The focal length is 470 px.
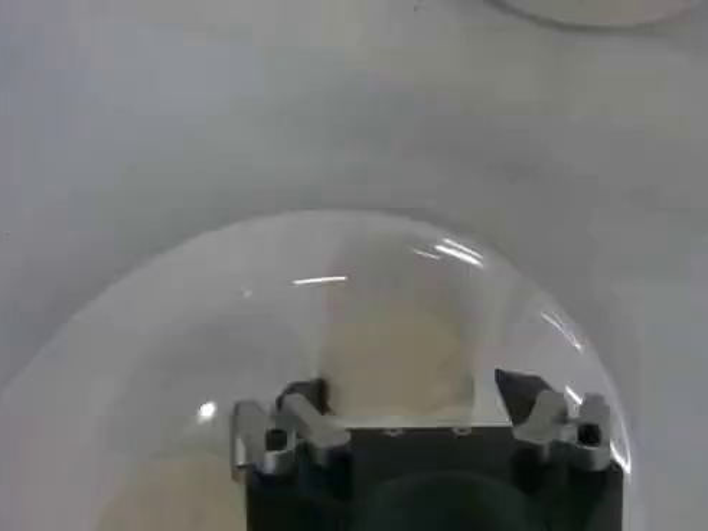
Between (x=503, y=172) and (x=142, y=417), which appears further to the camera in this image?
(x=503, y=172)

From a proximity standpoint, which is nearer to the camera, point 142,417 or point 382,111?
point 142,417

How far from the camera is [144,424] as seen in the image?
0.702 ft

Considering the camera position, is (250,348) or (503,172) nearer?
(250,348)

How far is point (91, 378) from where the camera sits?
0.671 ft

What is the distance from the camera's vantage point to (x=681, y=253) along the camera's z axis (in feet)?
0.85

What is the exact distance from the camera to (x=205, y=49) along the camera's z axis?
0.23 m

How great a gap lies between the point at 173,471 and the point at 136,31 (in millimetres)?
203

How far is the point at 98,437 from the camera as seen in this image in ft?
0.68

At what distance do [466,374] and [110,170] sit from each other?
0.19 meters

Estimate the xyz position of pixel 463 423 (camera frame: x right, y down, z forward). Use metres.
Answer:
(0.055, 0.079, 0.232)

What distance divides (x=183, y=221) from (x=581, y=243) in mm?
208

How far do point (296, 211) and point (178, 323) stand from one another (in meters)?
0.07

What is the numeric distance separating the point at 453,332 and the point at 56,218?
190mm

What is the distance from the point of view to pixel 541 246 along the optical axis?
249mm

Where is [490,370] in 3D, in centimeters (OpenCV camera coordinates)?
(6.9, 5.3, 23.2)

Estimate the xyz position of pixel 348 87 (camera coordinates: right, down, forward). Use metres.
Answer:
(-0.002, -0.090, 0.239)

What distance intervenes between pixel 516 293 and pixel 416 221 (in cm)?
6.2

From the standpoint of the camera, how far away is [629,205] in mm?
256

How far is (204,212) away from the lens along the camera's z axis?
229 millimetres

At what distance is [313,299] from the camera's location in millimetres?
222
